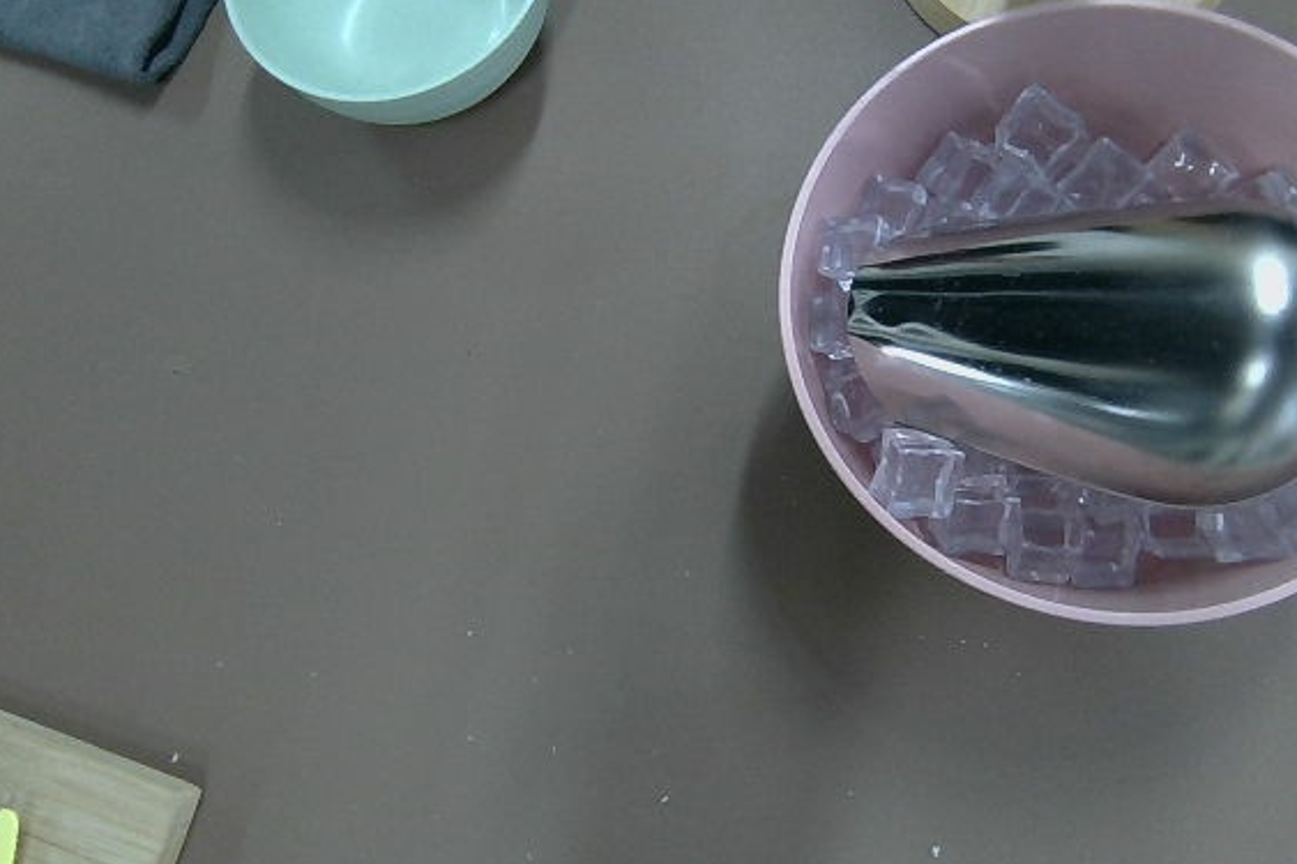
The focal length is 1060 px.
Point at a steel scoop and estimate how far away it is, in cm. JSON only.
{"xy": [1173, 358], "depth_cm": 30.1}
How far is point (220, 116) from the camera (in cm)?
47.6
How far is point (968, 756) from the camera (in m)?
0.384
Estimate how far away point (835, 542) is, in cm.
40.6
